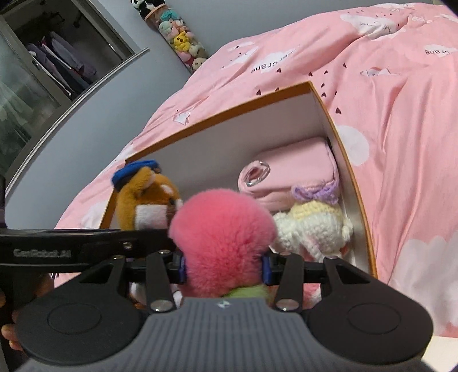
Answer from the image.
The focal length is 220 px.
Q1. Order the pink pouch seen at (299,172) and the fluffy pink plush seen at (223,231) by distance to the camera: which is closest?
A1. fluffy pink plush

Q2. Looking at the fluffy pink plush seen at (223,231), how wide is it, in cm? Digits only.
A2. 5.2

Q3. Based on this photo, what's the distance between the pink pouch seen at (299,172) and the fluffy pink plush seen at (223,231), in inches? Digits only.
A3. 5.9

